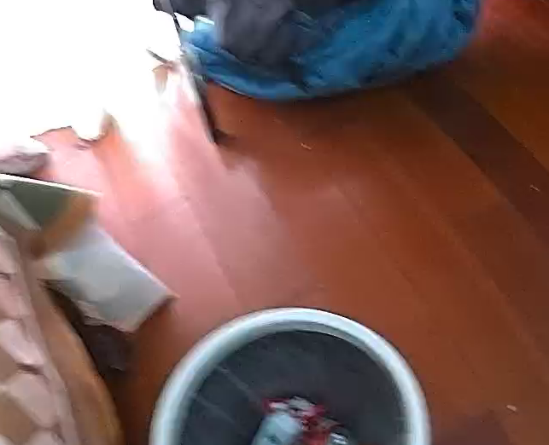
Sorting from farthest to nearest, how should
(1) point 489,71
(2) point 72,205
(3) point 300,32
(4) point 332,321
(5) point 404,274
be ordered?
(1) point 489,71 > (3) point 300,32 > (5) point 404,274 > (2) point 72,205 > (4) point 332,321

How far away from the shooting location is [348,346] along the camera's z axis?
50.2cm

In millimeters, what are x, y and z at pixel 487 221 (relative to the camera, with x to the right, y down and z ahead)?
(361, -17, 855)

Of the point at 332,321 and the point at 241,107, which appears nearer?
the point at 332,321

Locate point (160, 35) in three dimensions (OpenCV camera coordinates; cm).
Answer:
(-26.9, -47.2, 122.4)

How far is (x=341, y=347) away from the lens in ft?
1.671

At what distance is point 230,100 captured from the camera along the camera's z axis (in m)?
1.146

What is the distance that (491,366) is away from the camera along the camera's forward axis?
70.7 cm

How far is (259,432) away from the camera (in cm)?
62.1

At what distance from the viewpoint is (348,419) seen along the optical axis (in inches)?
23.29

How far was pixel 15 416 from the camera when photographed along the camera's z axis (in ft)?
1.152

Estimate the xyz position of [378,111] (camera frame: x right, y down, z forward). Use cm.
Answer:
(20.7, -23.3, 104.9)

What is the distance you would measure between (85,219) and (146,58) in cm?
69.5

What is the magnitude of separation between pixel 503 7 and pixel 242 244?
3.221 ft

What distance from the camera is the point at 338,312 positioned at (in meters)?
0.800

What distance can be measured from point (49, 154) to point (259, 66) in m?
0.552

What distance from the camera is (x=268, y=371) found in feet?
1.846

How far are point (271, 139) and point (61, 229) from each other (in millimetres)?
507

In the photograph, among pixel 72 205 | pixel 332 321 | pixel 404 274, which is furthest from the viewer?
pixel 404 274

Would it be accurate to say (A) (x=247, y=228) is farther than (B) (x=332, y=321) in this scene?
Yes

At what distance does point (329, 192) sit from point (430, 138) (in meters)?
0.234

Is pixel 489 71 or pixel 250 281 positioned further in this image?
pixel 489 71

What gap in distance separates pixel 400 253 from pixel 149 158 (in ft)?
1.807
